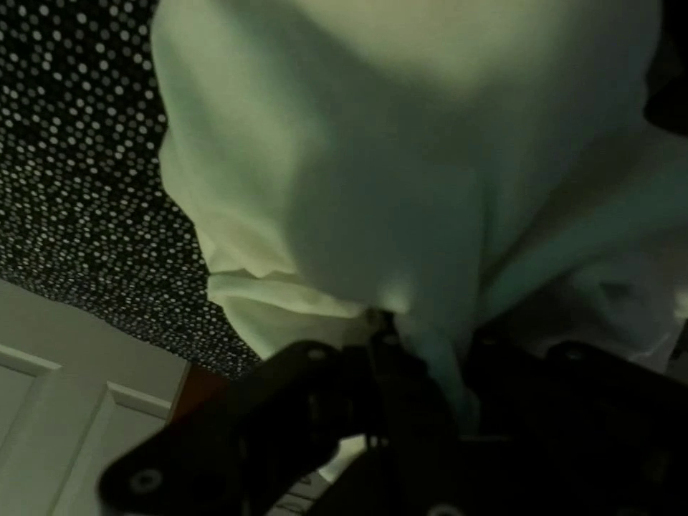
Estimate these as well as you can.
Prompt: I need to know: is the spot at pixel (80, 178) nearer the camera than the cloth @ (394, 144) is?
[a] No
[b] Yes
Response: [a] No

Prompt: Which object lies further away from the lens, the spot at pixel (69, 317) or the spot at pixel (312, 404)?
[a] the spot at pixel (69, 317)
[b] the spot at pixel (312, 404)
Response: [a] the spot at pixel (69, 317)

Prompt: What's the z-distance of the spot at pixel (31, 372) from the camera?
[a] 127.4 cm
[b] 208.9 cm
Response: [a] 127.4 cm

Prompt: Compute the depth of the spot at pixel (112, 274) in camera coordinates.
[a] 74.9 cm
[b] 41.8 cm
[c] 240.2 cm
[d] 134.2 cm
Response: [b] 41.8 cm

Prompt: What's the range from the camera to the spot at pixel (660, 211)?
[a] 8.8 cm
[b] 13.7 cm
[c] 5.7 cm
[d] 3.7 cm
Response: [b] 13.7 cm

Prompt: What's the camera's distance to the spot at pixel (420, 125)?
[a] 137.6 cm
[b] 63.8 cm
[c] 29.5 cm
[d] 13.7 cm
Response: [d] 13.7 cm

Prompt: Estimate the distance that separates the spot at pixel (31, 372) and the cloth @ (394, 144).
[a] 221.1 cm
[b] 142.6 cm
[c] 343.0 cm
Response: [b] 142.6 cm

